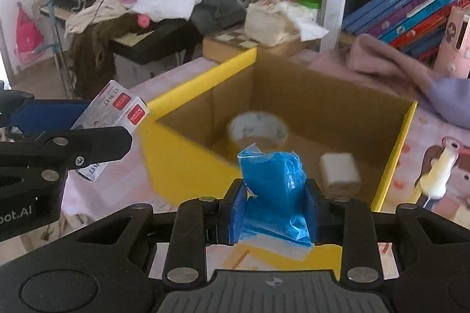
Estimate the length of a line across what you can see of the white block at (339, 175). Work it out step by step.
Actual span ≈ 4.8 cm
Edge pixels: (321, 178), (359, 173)
Apparent span = √((359 - 321)² + (178 - 173)²) = 38 px
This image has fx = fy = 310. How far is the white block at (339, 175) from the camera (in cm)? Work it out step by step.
Depth = focal length · actual span / apparent span = 310 · 4.8 / 38 = 39.2 cm
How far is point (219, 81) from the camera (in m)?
0.379
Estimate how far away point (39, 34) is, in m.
1.825
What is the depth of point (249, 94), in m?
0.460
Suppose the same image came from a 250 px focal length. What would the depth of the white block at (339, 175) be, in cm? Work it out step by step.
Depth = focal length · actual span / apparent span = 250 · 4.8 / 38 = 31.6 cm
